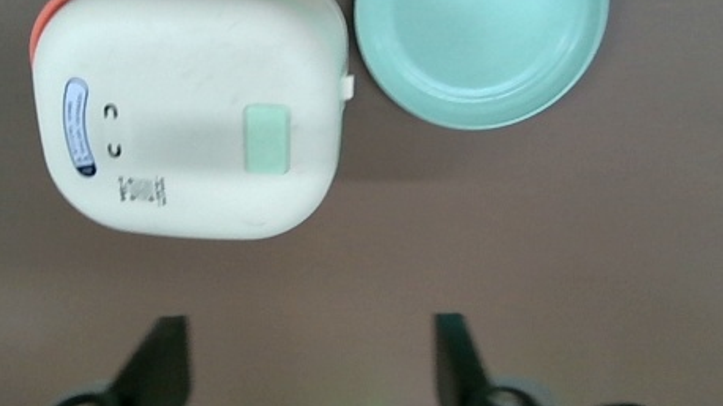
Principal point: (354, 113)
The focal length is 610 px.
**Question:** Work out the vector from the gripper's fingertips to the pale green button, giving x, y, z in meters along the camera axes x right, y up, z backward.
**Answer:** (-0.040, 0.049, -0.203)

